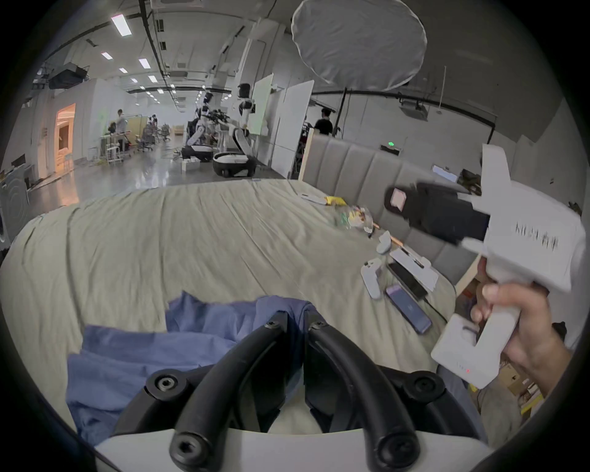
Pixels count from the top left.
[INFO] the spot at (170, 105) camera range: 384 centimetres
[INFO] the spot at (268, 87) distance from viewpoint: 283 centimetres
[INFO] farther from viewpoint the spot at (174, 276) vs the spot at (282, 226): the spot at (282, 226)
